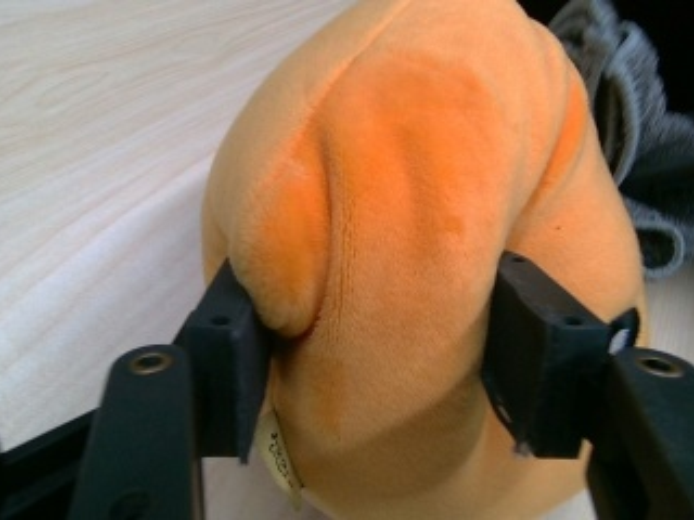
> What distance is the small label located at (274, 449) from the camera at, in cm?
The depth is 9.7 cm.
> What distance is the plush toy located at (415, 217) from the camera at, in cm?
The depth is 8.1 cm.
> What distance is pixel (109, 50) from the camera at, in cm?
The depth is 22.7 cm.
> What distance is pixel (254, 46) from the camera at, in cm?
The depth is 26.6 cm.
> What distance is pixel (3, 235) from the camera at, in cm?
The depth is 16.0 cm.
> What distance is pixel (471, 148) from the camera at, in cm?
The depth is 8.1 cm.
